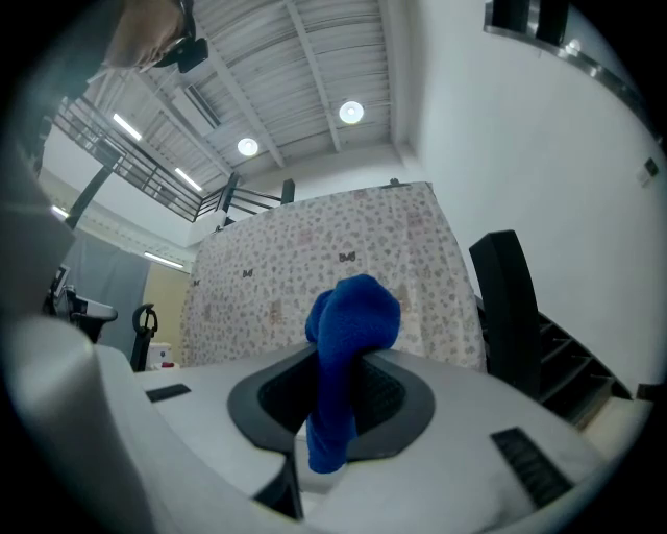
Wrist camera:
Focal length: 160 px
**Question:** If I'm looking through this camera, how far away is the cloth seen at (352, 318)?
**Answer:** It's about 9.4 centimetres away.

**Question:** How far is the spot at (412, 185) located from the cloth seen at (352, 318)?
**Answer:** I'd say 102.8 centimetres.

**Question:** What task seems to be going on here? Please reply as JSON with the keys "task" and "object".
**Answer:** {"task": "holding or moving a piece of fabric with a gripper", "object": "blue fabric item"}

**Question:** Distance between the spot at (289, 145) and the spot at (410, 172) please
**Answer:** Best guess: 368.3 centimetres.

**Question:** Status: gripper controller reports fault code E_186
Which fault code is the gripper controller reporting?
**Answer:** Fault code E_186

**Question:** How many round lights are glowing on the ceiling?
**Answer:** There are two round lights glowing on the ceiling.

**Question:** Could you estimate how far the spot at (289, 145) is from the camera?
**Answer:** Maybe 418.1 centimetres.

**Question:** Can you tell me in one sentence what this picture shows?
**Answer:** A wide fisheye view from a gripper shows a blue piece of fabric held in its dark jaws, with a patterned sheet behind it and a high white ceiling with lights overhead.

